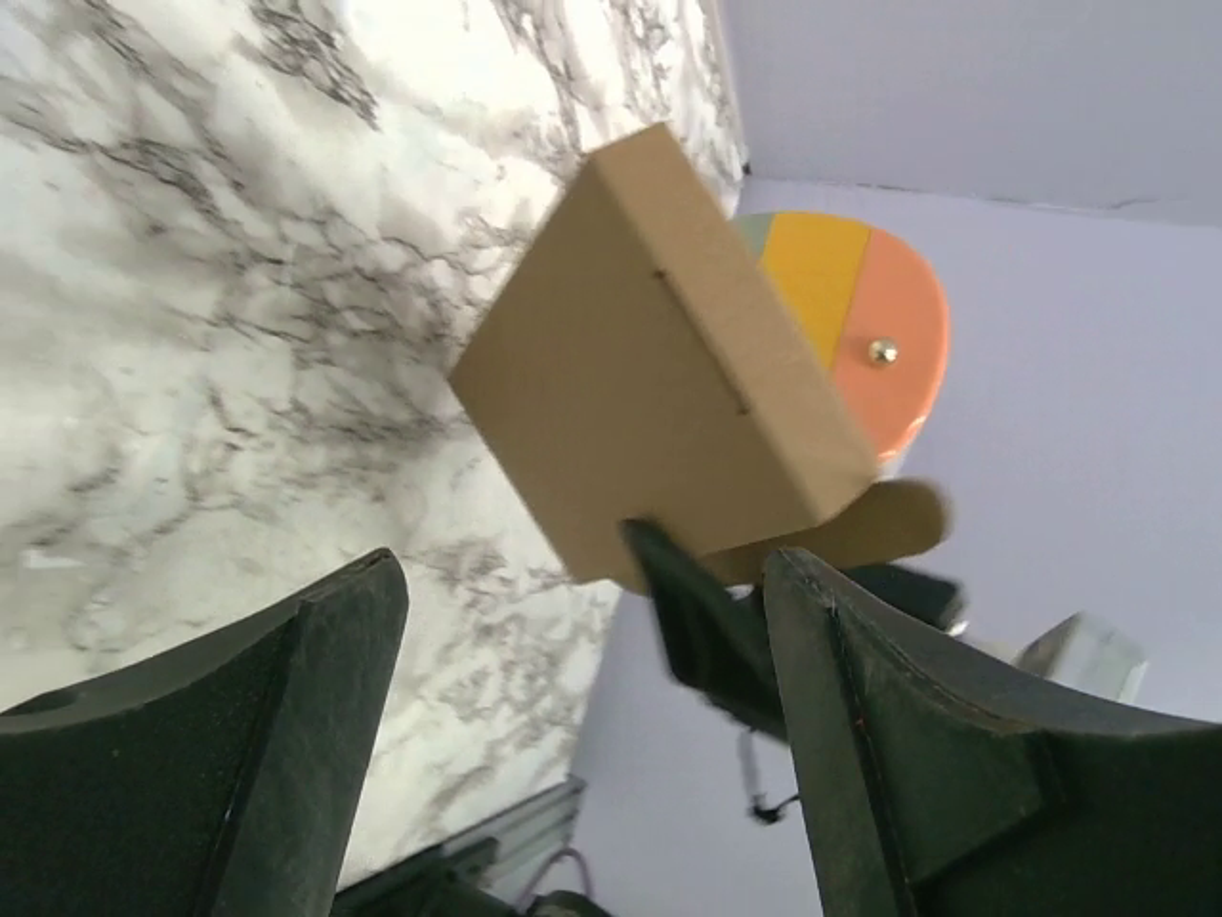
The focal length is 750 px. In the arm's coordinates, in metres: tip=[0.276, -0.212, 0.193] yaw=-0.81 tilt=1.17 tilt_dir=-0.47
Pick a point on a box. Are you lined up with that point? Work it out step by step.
Box: pixel (638, 381)
Spot straight below the gripper: (5, 395)
Error right in the image: about 0.111 m
Error up in the image: about -0.016 m
Image right, in the arm's axes = (cos(yaw), sin(yaw)) = (cos(-0.81), sin(-0.81)) = (0.689, -0.724)
Image up, in the arm's axes = (-sin(yaw), cos(yaw)) = (0.724, 0.689)
Move = error right * image right + error up * image up = 0.111 * (0.689, -0.724) + (-0.016) * (0.724, 0.689) = (0.065, -0.091) m
Goal = tip + move = (0.276, -0.212) + (0.065, -0.091) = (0.341, -0.303) m
Distance to move = sqrt(0.065^2 + (-0.091)^2) = 0.112 m
Lined up (within 0.02 m)? 0.112 >= 0.02, so no
